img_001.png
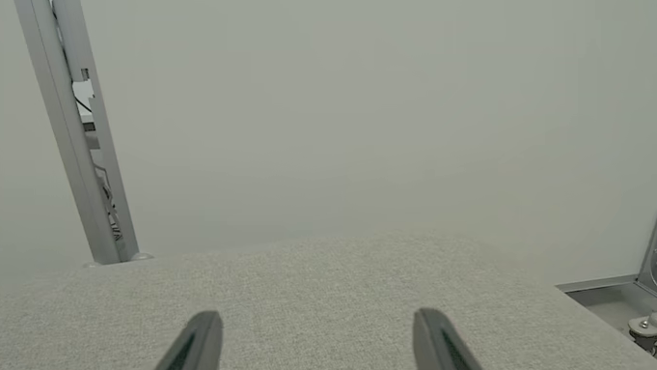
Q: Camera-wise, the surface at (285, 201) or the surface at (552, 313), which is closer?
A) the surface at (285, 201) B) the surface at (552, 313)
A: B
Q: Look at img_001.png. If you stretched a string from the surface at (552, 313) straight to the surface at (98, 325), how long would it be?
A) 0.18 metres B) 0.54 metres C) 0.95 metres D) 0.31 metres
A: D
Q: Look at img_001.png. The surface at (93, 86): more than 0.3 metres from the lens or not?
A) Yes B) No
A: A
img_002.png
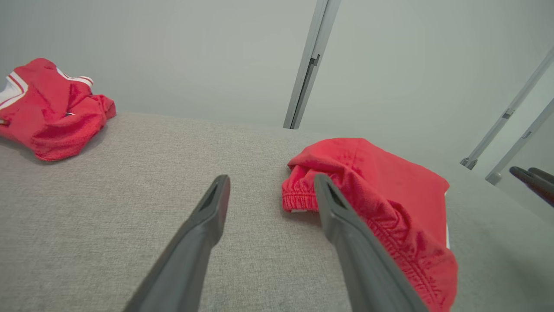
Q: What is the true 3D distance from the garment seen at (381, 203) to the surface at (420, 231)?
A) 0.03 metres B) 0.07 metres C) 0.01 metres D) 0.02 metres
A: A
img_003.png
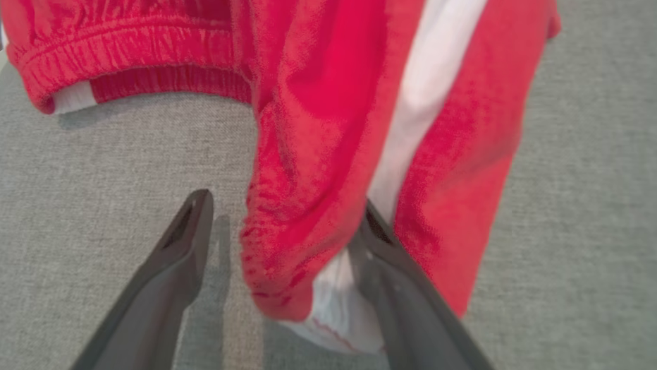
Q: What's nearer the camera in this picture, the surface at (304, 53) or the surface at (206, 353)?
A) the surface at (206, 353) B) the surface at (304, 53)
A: B
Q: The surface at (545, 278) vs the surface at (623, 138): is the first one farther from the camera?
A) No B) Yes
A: A
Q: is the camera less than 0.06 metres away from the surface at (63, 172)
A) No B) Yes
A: A
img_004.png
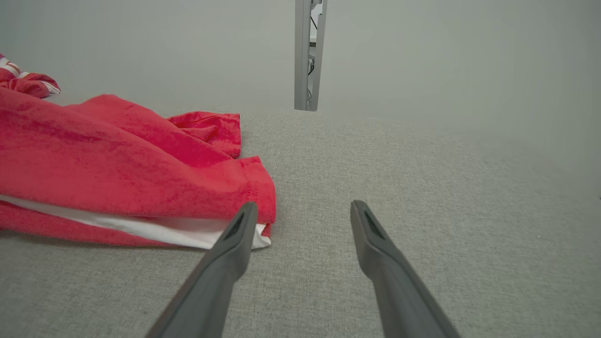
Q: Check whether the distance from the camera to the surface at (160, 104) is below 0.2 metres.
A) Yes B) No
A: B
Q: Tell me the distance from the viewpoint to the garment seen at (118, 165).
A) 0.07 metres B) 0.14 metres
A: B
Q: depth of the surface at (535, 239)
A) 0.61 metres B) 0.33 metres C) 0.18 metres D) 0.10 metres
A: C
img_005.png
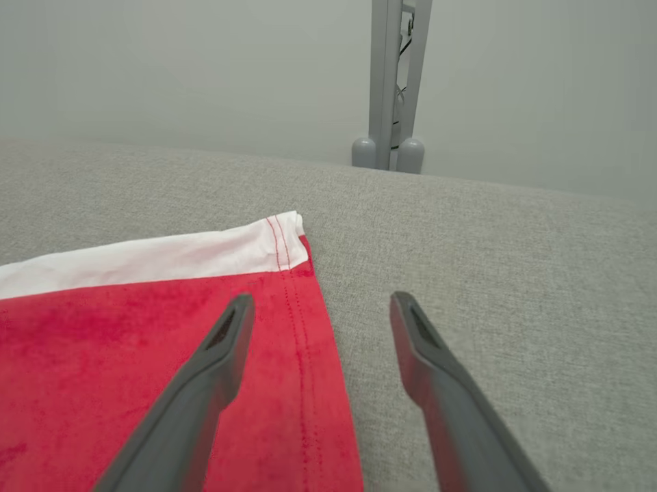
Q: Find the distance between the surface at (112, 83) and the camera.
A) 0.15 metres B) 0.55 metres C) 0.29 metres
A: B
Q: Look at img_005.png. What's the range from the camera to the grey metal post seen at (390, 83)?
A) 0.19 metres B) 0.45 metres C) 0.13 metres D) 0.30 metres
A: B
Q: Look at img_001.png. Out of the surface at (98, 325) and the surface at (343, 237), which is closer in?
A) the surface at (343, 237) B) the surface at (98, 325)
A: B
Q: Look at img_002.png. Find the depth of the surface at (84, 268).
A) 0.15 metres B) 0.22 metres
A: A
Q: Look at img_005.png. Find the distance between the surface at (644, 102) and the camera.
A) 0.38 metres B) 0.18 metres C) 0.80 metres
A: A
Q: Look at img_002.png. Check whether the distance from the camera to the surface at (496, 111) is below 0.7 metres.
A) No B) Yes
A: A
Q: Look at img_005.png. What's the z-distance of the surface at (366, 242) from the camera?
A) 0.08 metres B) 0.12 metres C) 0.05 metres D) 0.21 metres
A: D
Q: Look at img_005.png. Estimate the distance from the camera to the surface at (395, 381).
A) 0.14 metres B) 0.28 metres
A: A
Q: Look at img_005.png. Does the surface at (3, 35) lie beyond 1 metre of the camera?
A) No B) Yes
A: A
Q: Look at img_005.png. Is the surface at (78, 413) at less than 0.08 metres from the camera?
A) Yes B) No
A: B
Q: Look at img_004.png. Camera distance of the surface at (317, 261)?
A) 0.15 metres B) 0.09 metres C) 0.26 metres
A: A
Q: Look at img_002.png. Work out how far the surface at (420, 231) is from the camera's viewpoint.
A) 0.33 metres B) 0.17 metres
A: B
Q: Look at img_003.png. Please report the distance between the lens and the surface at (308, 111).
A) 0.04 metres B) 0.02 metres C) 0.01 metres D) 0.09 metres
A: D
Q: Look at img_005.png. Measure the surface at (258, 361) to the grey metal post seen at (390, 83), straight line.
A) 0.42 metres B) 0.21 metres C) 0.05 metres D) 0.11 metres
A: A
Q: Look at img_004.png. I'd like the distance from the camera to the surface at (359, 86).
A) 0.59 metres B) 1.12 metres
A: A
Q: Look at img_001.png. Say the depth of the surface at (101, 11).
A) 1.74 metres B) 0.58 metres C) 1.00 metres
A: B
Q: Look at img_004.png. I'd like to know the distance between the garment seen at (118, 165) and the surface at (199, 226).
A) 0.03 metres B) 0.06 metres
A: B
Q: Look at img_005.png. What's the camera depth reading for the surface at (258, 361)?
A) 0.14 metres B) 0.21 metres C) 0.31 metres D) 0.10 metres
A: A
